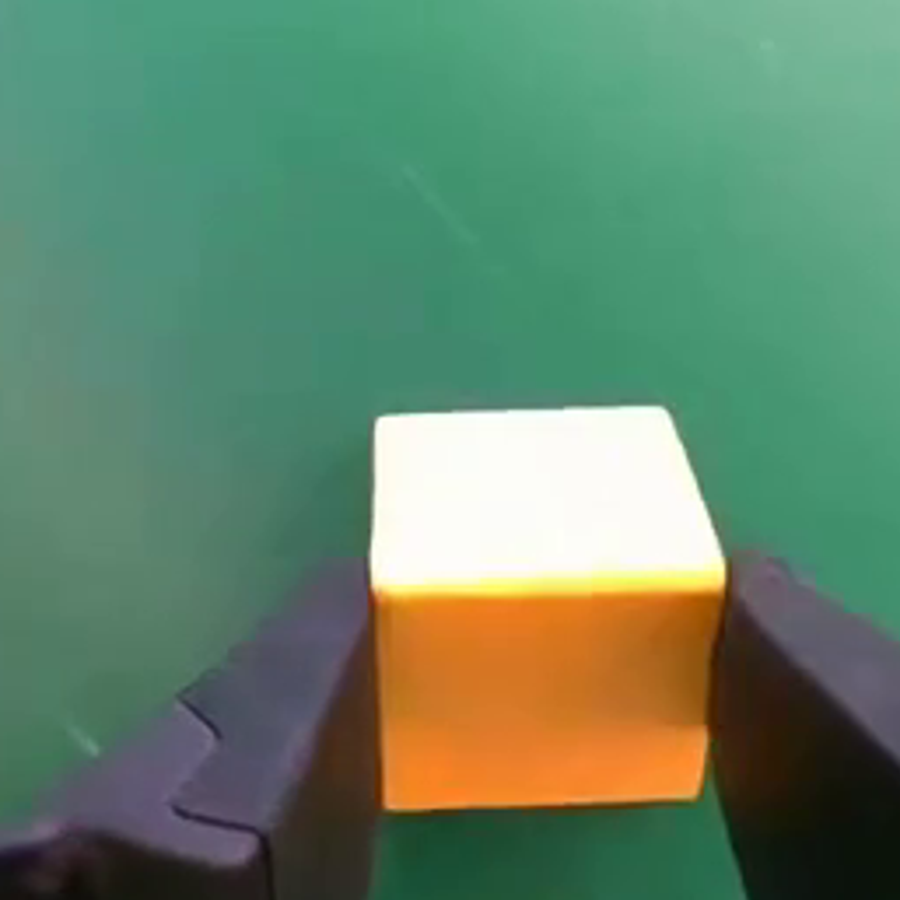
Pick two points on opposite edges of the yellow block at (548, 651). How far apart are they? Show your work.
Real size ≈ 3.8 cm
Opposite edges: (542, 412), (552, 807)
Size in pixels = sqrt((552 - 542)^2 + (807 - 412)^2) = 395 px
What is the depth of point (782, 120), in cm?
13.6
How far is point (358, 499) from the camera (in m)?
0.122
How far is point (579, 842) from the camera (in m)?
0.114
